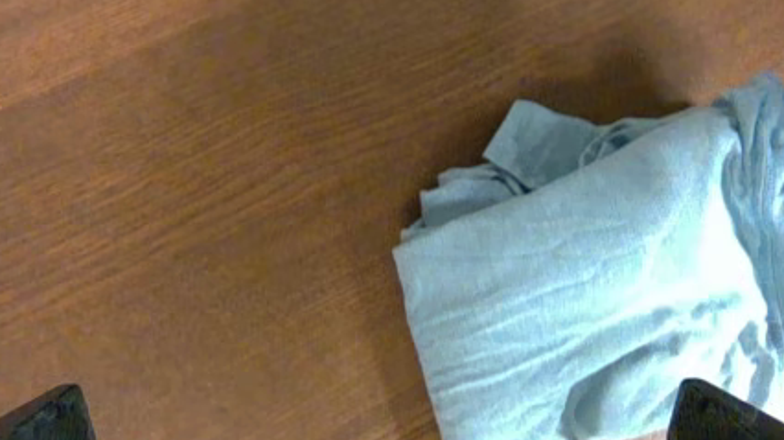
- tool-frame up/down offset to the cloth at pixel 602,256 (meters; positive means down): 0.071
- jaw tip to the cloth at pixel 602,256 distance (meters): 0.207
